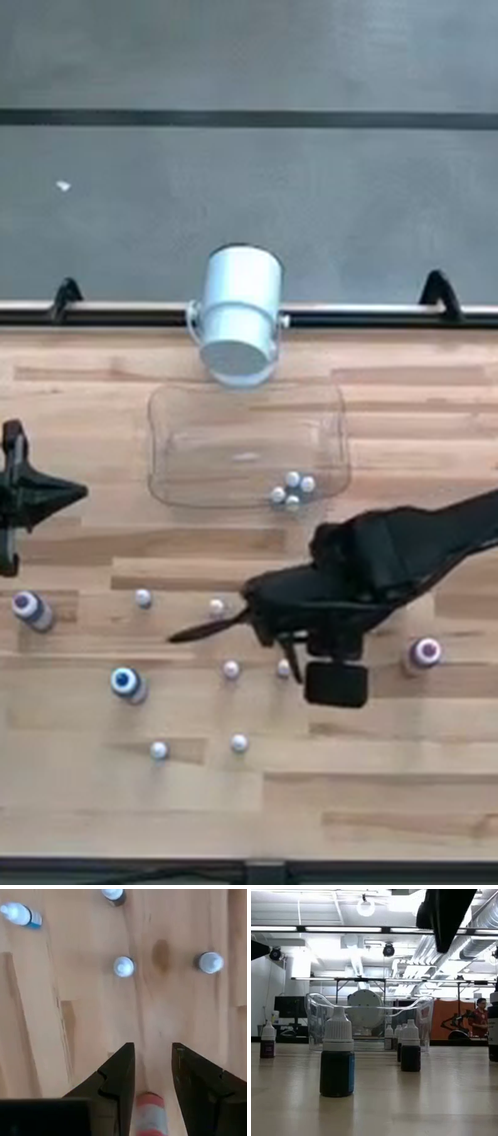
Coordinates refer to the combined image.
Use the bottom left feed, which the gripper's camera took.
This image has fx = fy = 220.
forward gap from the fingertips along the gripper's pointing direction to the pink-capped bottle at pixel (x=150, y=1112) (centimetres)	8.1
